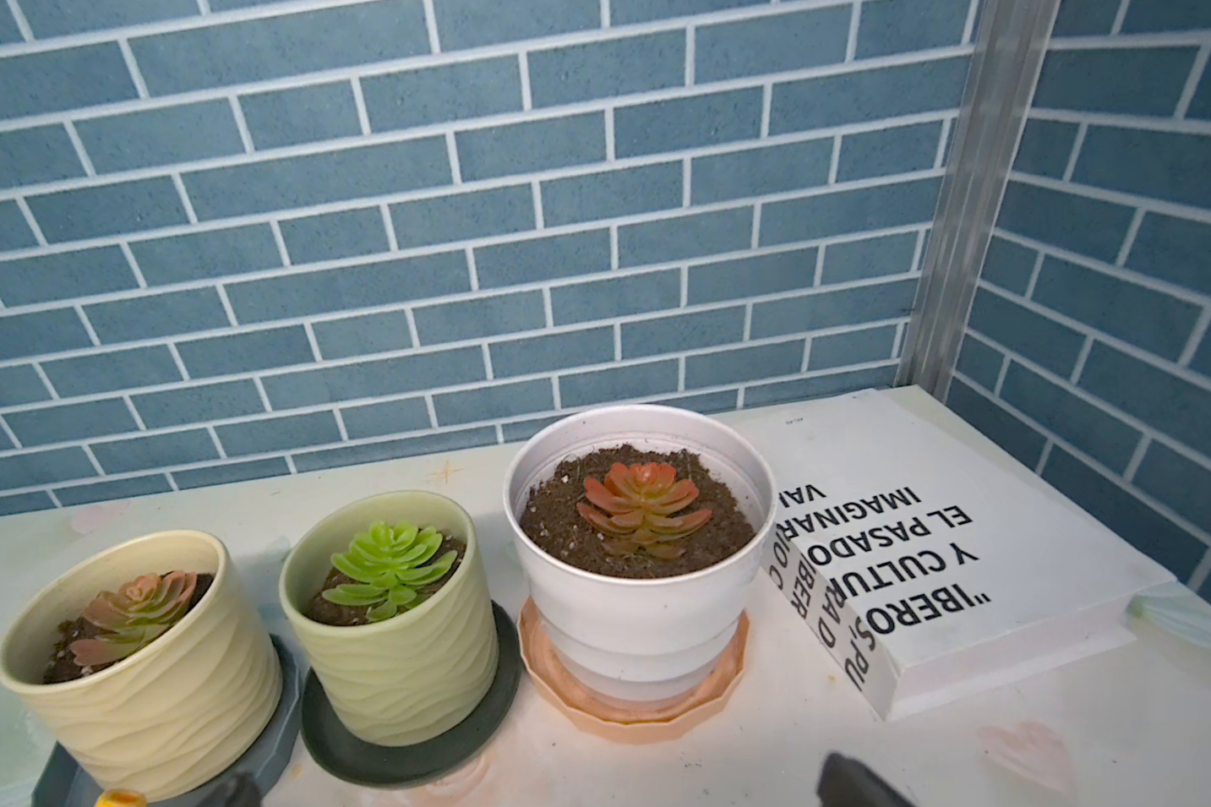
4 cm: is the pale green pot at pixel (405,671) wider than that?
yes
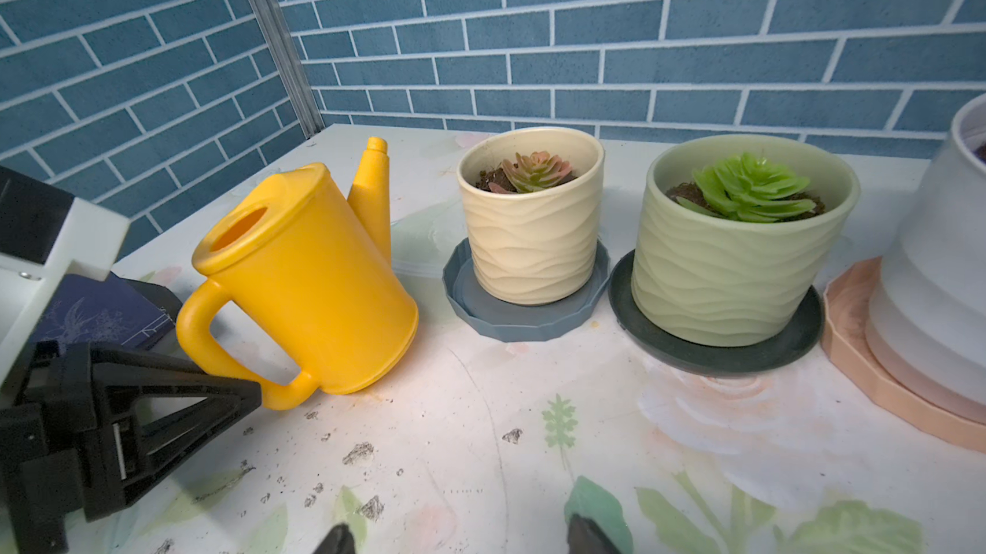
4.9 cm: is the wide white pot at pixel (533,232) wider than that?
yes
